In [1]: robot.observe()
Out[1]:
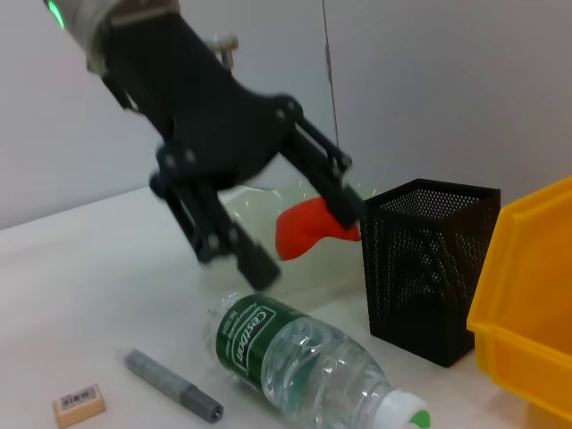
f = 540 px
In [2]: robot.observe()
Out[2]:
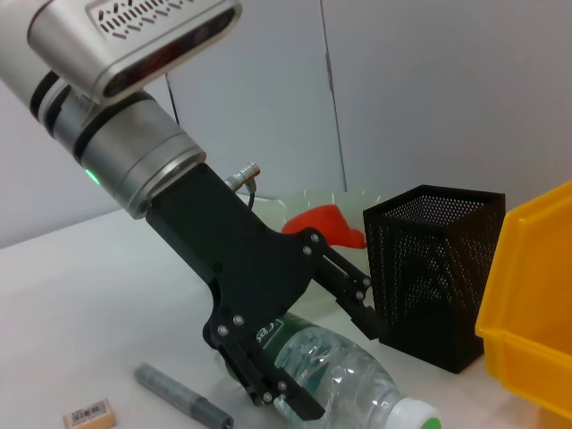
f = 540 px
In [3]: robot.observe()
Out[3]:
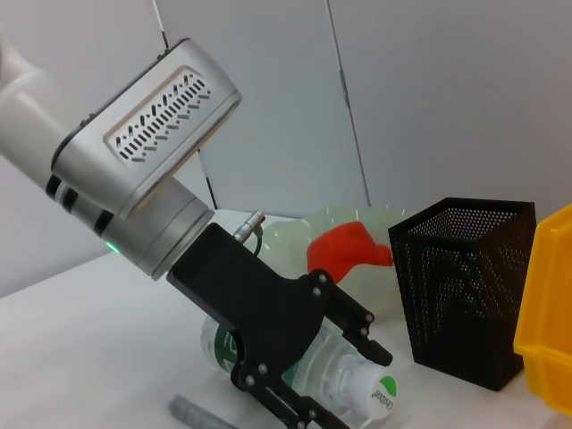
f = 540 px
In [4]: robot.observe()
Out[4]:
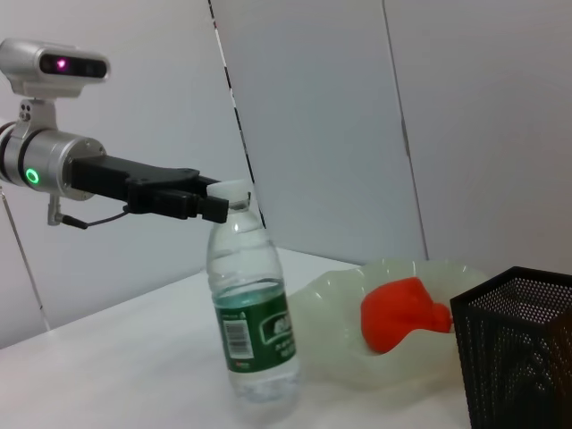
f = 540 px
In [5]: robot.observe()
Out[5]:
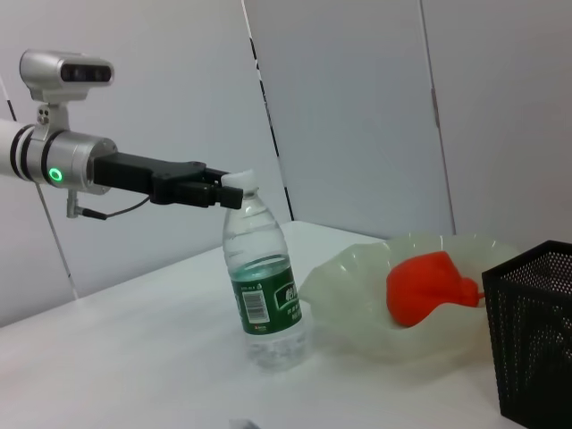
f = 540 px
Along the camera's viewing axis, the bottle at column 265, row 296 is 19.5in out.
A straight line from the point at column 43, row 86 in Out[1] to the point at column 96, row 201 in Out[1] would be 7.9in long.
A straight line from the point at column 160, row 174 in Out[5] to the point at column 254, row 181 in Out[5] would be 3.3in long.
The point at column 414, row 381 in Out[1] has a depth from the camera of 14.5in.
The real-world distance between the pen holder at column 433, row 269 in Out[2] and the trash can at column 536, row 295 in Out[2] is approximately 2.5in.
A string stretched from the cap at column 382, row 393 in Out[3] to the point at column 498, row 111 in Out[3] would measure 13.3in.
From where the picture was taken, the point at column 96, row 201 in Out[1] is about 36.4in away.
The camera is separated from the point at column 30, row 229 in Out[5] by 33.2in.
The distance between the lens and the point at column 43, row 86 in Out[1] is 33.7in.
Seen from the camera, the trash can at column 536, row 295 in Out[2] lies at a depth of 12.7in.
